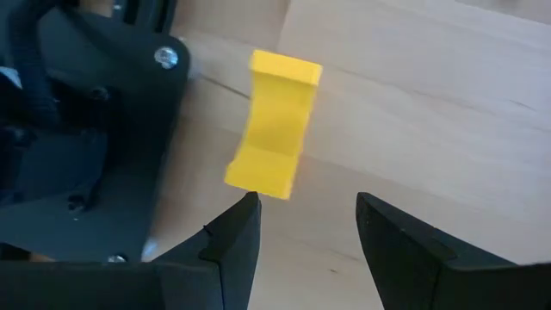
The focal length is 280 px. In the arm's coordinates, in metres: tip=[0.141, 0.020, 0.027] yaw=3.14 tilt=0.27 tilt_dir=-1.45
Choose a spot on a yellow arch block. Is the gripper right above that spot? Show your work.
Yellow arch block: at (261, 171)
Where the gripper would land: (299, 186)
Offset right in the picture ≈ -0.019 m
Offset up in the picture ≈ 0.010 m
Picture right, in the arm's axes = (cos(yaw), sin(yaw)) = (cos(3.14), sin(3.14)) = (-1.000, 0.002)
Picture up, in the arm's axes = (-sin(yaw), cos(yaw)) = (-0.002, -1.000)
Move = offset right * picture right + offset up * picture up = -0.019 * (-1.000, 0.002) + 0.010 * (-0.002, -1.000) = (0.019, -0.010) m
Goal = tip + move = (0.141, 0.020) + (0.019, -0.010) = (0.160, 0.010) m
Distance to move = sqrt(0.019^2 + (-0.010)^2) = 0.021 m
Lined up (within 0.02 m)? 0.021 >= 0.02, so no
